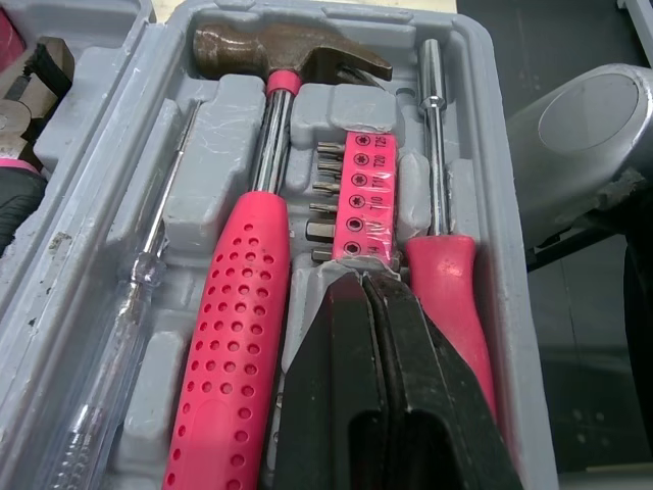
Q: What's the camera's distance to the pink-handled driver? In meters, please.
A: 0.103m
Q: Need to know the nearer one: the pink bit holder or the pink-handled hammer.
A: The pink-handled hammer
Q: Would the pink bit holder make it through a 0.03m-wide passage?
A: Yes
